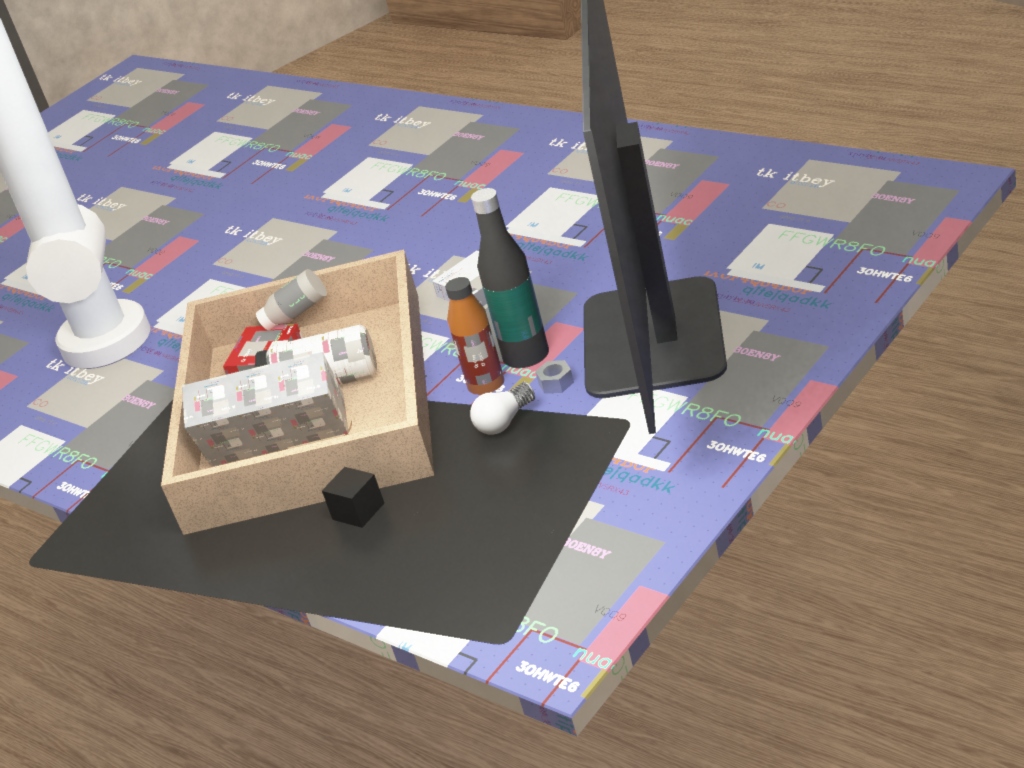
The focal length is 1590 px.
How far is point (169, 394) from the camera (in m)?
2.093
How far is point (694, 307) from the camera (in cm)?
196.8
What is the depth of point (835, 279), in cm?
196.7
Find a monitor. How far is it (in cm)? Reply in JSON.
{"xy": [636, 256], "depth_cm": 182.4}
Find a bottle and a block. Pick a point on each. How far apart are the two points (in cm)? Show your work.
Bottle: at (292, 300), depth: about 206.5 cm
Block: at (353, 497), depth: about 175.5 cm
Offset across the image: about 25.9 cm
Depth offset = 206.5 - 175.5 = 31.0 cm
Straight-line distance = sqrt(offset across the image^2 + depth offset^2) = sqrt(25.9^2 + 31.0^2) = 40.4 cm
